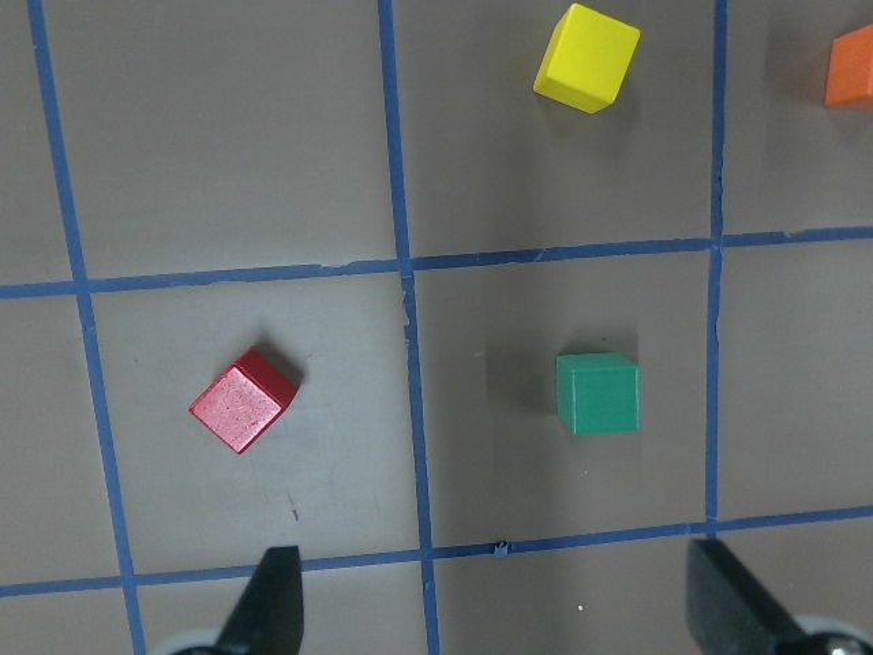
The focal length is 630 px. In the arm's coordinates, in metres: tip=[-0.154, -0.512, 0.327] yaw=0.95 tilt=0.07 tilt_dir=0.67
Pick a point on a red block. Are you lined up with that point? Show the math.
Red block: pixel (250, 395)
Going straight down, the gripper lands at: (430, 347)
Offset right in the picture ≈ -0.128 m
Offset up in the picture ≈ -0.021 m
Picture right, in the arm's axes = (cos(yaw), sin(yaw)) = (cos(0.95), sin(0.95)) = (0.582, 0.813)
Picture up, in the arm's axes = (-sin(yaw), cos(yaw)) = (-0.813, 0.582)
Move = offset right × picture right + offset up × picture up = -0.128 × (0.582, 0.813) + (-0.021) × (-0.813, 0.582) = (-0.057, -0.116) m
New position = tip + move = (-0.154, -0.512) + (-0.057, -0.116) = (-0.211, -0.628) m
Length of the move = √((-0.057)² + (-0.116)²) = 0.129 m
Lined up (within 0.02 m)? 0.129 ≥ 0.02, so no
